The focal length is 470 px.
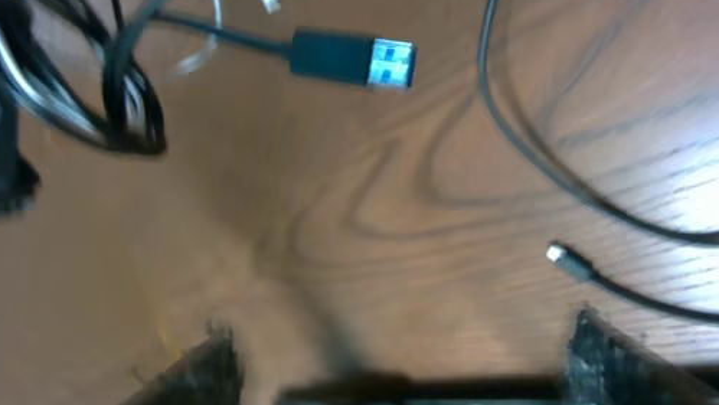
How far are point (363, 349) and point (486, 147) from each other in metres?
0.280

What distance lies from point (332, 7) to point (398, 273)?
0.215 meters

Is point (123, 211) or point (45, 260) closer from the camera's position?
point (123, 211)

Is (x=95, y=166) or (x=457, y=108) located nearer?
(x=457, y=108)

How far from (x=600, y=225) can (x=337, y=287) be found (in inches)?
10.78

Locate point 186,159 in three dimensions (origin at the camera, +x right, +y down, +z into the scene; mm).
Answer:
(-207, -52, 578)

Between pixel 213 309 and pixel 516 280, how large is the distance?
0.532 meters

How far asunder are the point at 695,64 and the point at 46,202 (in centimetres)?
102.2

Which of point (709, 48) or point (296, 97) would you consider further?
point (296, 97)

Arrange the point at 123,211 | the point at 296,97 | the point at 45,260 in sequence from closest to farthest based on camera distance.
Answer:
the point at 296,97, the point at 123,211, the point at 45,260

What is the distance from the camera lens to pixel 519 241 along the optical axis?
29.8cm

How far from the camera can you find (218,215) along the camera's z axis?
57.9cm

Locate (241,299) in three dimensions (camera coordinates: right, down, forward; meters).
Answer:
(-0.156, 0.129, 0.640)

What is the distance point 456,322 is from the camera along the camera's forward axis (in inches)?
14.64

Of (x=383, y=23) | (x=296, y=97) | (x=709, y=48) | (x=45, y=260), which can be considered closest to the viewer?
(x=709, y=48)

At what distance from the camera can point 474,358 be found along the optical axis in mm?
375

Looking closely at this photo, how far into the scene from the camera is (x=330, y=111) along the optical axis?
1.209 feet

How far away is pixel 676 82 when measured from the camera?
202mm

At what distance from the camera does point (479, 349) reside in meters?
0.366

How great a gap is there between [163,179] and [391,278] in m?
0.390

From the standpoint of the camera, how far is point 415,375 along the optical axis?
44.1 centimetres

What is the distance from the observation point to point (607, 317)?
276 millimetres

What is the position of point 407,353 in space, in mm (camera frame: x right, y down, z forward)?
(45, 140, 435)
